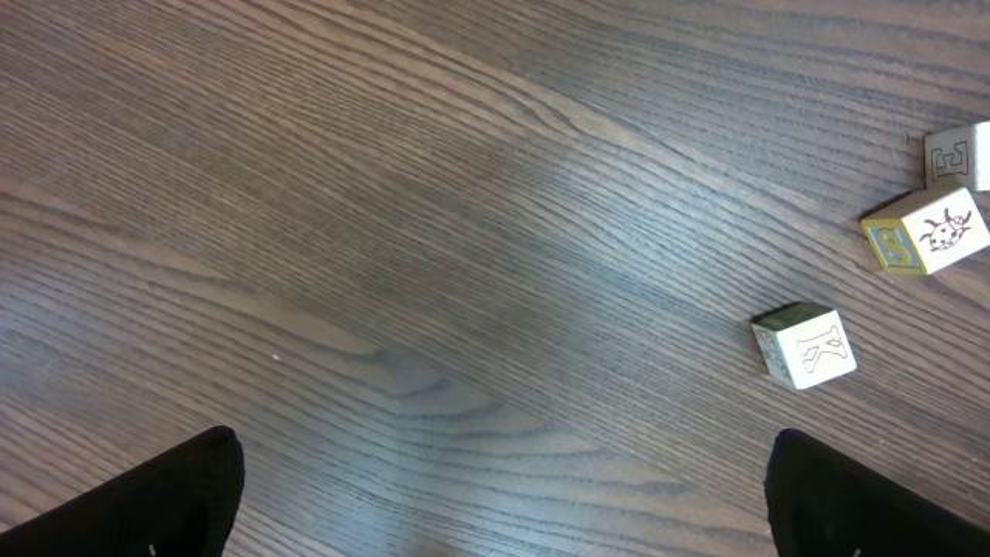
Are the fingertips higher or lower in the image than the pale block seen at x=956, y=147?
lower
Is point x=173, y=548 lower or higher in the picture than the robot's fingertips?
lower
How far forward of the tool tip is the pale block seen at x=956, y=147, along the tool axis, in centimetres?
about 16.5 cm
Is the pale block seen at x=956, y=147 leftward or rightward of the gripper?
right
